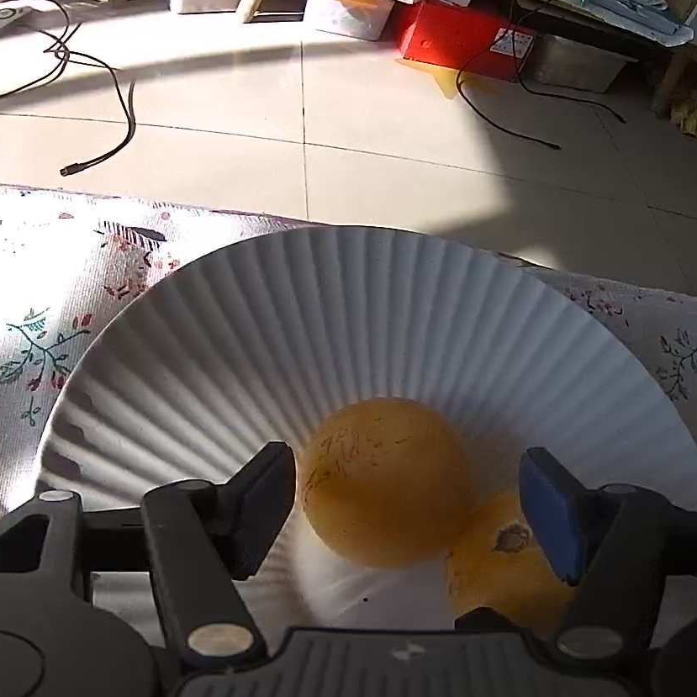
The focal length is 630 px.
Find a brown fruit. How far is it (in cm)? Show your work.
Location: (386, 488)
Opposite edges: (368, 401), (401, 567)
Apparent size = sqrt((401 - 368)^2 + (567 - 401)^2) = 169 px
Physical size: about 4.6 cm
Distance from the camera = focal length * physical size / apparent size = 630 * 4.6 / 169 = 17.1 cm
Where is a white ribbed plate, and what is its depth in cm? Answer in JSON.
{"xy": [279, 329], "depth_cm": 19.3}
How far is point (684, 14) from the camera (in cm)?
98.5
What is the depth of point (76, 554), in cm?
7.6
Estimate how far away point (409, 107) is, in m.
0.930
